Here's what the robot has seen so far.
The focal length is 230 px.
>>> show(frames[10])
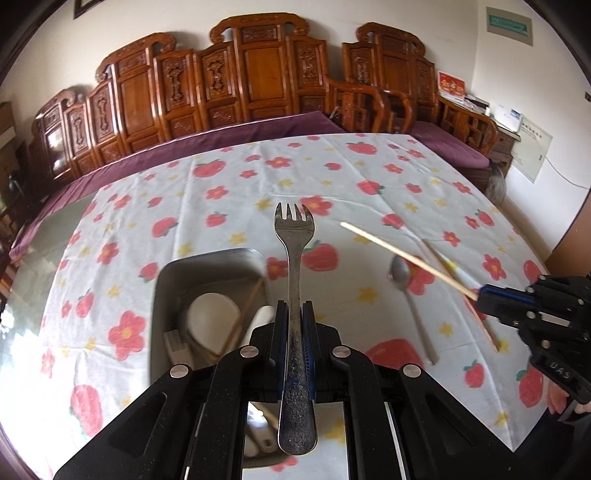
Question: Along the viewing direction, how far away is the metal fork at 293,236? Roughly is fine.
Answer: 6 inches

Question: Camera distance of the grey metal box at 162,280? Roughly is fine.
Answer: 9 inches

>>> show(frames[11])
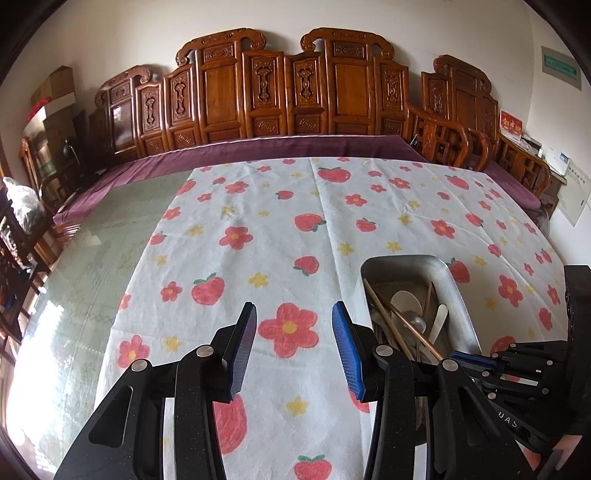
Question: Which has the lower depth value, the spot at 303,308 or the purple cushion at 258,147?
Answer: the spot at 303,308

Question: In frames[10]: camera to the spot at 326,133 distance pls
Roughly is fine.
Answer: 33 inches

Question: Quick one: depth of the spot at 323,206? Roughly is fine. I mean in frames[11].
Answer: 17 inches

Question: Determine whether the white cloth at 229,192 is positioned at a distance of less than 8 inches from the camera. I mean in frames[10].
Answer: no

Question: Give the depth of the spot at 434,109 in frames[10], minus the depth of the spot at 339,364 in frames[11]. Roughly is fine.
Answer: 35 inches

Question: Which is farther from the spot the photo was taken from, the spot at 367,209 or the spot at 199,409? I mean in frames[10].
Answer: the spot at 367,209

